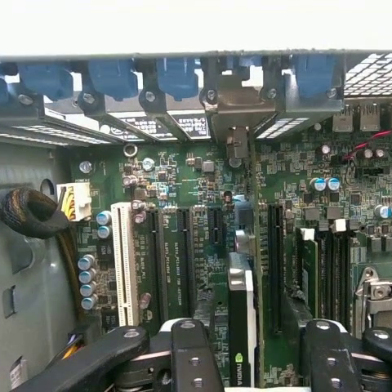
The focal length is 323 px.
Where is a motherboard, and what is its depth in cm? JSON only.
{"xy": [365, 178], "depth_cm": 22.3}
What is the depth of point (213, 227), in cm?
21.8
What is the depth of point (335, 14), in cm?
6.8
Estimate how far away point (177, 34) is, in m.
0.07
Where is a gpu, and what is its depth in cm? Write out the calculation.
Location: (242, 326)
Edge pixels: (229, 319), (254, 319)
Apparent span = 254 - 229 = 25 px
Physical span ≈ 1.2 cm
Depth = focal length × physical span / apparent span = 323 × 1.2 / 25 = 15.5 cm
